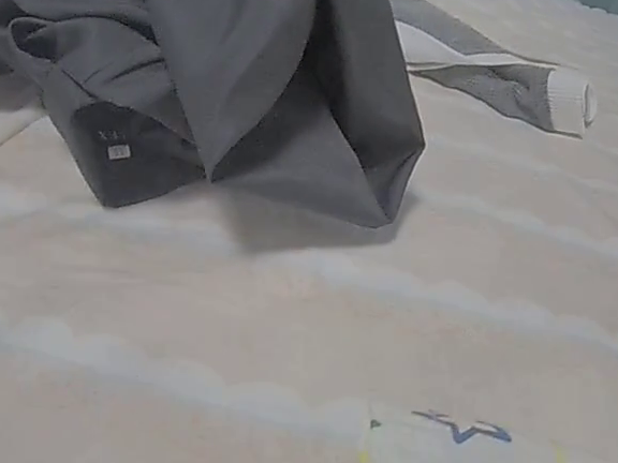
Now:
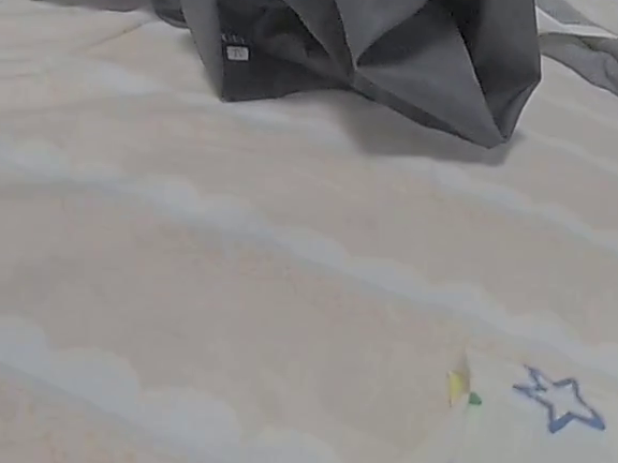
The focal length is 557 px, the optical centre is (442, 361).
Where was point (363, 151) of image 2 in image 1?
[244, 251]
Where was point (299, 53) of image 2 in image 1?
[175, 147]
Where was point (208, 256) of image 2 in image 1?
[86, 409]
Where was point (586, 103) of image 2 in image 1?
[494, 141]
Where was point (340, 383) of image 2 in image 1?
out of view
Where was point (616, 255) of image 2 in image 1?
[514, 330]
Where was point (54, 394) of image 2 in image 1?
out of view
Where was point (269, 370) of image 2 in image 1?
out of view
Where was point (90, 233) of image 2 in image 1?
out of view
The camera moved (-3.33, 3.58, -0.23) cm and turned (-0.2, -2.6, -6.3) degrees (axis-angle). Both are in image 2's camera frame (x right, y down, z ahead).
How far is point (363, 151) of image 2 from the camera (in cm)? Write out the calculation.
In image 1: (244, 251)
Lens distortion: too large to triangulate
Depth ≈ 23.2 cm
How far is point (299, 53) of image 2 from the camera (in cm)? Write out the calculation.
In image 1: (175, 147)
Lens distortion: too large to triangulate
Depth ≈ 24.6 cm
